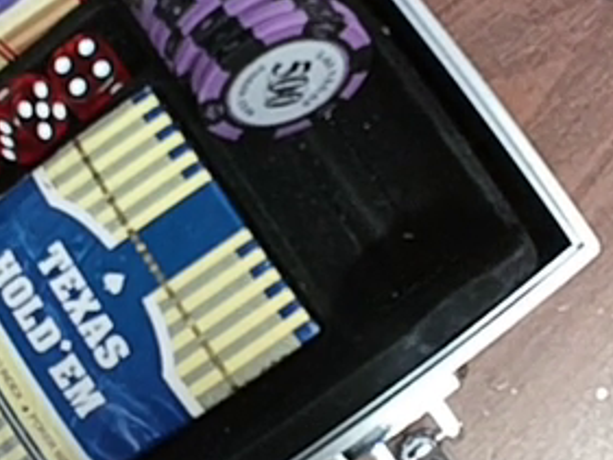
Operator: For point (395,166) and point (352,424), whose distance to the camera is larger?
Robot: point (395,166)
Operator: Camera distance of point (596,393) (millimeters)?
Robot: 174
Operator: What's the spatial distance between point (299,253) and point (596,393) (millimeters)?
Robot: 85
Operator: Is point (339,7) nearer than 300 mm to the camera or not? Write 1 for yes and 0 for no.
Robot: 1
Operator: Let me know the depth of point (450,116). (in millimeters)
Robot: 155
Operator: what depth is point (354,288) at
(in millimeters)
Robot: 164
